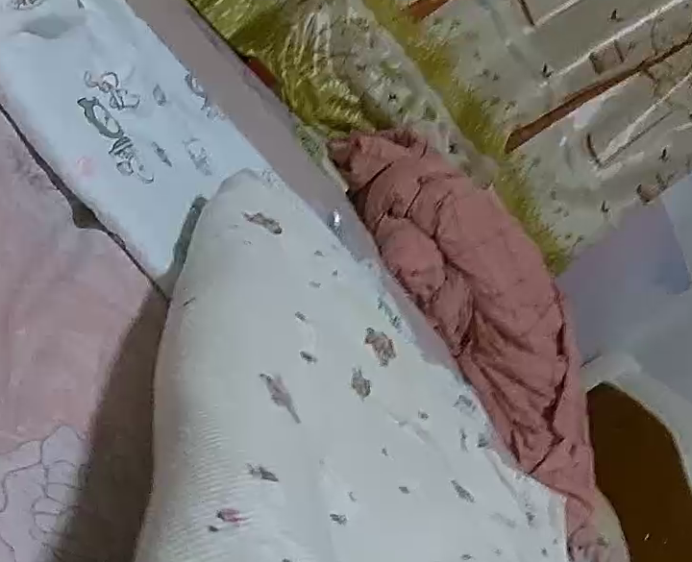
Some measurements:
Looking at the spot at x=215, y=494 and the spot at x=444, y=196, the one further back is the spot at x=444, y=196.
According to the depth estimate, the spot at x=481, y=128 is 1.45 m from the camera.
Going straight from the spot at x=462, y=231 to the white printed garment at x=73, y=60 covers 1.06 m.
